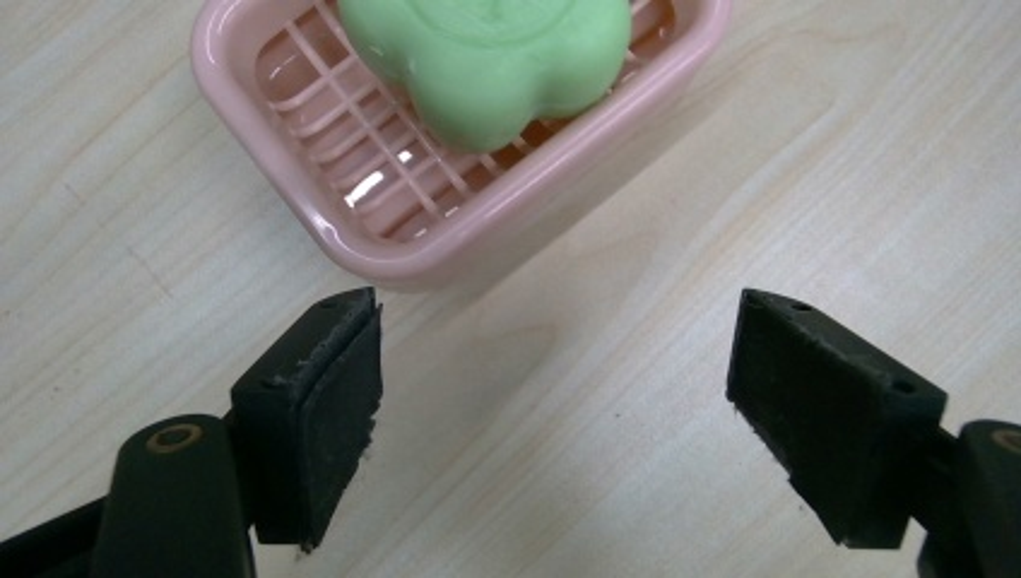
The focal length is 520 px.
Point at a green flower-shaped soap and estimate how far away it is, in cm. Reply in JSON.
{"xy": [487, 61], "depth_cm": 10.6}
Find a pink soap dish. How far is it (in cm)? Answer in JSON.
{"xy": [362, 227], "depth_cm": 12.9}
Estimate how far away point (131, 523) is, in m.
0.051
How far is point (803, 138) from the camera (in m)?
0.162
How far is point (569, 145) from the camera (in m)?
0.125
